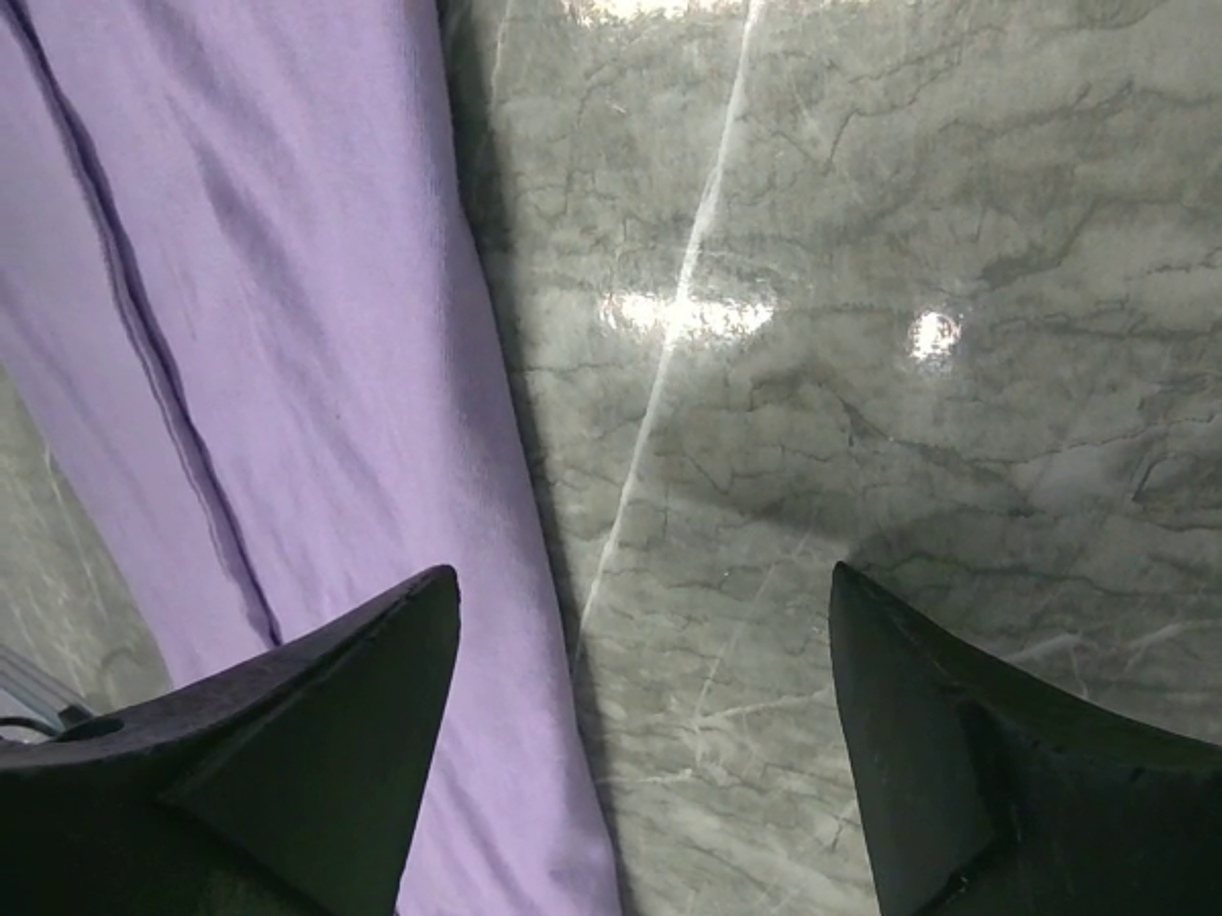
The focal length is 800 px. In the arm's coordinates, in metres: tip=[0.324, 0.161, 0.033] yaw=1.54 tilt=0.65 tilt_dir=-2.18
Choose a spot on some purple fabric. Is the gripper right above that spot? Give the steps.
Purple fabric: pixel (241, 141)
Spot straight below the gripper: (698, 532)
Offset right in the picture ~ -0.108 m
Offset up in the picture ~ 0.069 m
Picture right, in the arm's axes = (cos(yaw), sin(yaw)) = (cos(1.54), sin(1.54)) = (0.031, 1.000)
Picture up, in the arm's axes = (-sin(yaw), cos(yaw)) = (-1.000, 0.031)
Move = offset right * picture right + offset up * picture up = -0.108 * (0.031, 1.000) + 0.069 * (-1.000, 0.031) = (-0.072, -0.106) m
Goal = tip + move = (0.324, 0.161) + (-0.072, -0.106) = (0.252, 0.055) m
Length of the move = sqrt((-0.072)**2 + (-0.106)**2) = 0.128 m
Lined up (within 0.02 m)? 0.128 >= 0.02, so no
